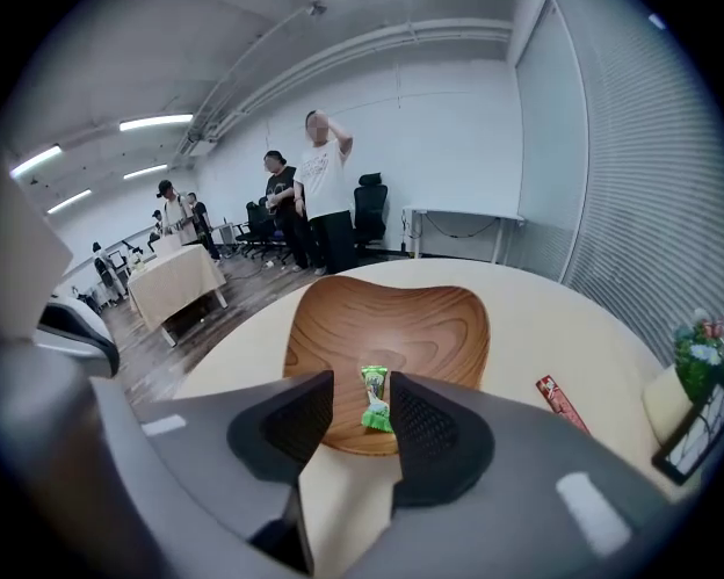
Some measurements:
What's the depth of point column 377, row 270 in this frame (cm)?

approximately 49.7 cm

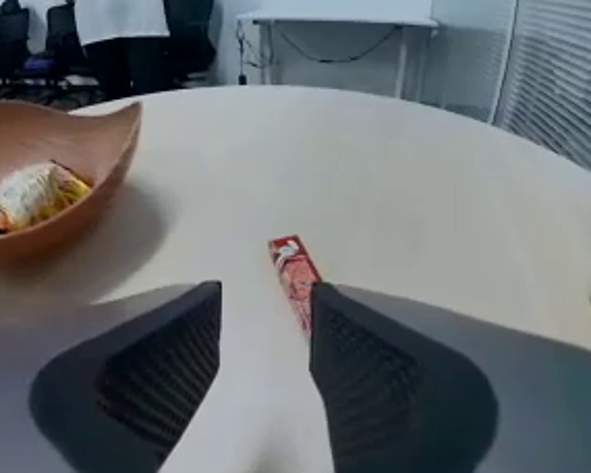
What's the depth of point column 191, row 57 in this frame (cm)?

approximately 195.3 cm

